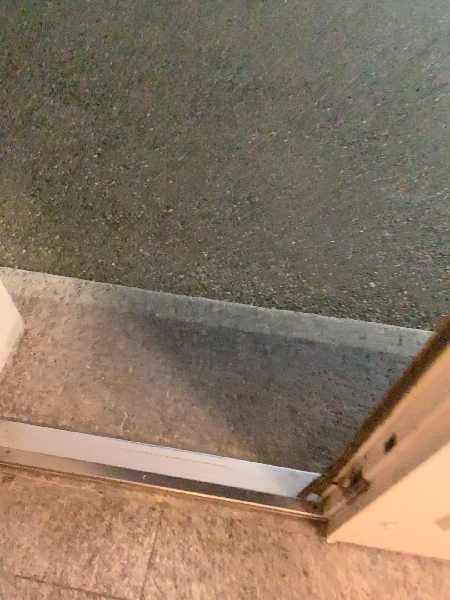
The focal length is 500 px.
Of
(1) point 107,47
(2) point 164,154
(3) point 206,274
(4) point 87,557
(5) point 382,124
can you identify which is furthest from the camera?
(1) point 107,47

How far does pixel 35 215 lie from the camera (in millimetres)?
1823

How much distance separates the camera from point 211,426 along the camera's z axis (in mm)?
1260

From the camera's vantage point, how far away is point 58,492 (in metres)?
1.16

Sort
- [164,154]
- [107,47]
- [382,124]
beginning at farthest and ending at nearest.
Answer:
[107,47] → [382,124] → [164,154]

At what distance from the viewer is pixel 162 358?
1374mm

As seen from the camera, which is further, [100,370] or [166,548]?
[100,370]

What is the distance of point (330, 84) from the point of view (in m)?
2.46

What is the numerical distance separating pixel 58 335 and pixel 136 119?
3.89 feet

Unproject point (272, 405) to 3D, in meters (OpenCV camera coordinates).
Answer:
(0.13, 0.29, 1.31)

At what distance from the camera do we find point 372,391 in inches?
52.5

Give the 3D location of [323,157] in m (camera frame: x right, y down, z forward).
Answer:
(0.43, -0.59, 2.14)

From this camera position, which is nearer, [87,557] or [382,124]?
[87,557]

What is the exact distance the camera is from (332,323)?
1.48 metres

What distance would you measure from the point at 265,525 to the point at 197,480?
0.18 meters

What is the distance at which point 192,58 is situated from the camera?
2494 millimetres

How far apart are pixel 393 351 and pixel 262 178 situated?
3.12 feet

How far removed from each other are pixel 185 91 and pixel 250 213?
82cm

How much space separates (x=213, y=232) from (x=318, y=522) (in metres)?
1.05

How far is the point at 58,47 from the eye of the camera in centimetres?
245

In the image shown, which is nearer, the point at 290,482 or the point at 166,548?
the point at 166,548

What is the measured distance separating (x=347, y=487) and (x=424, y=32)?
279cm

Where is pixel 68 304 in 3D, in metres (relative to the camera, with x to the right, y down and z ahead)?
(-0.46, 0.03, 1.47)
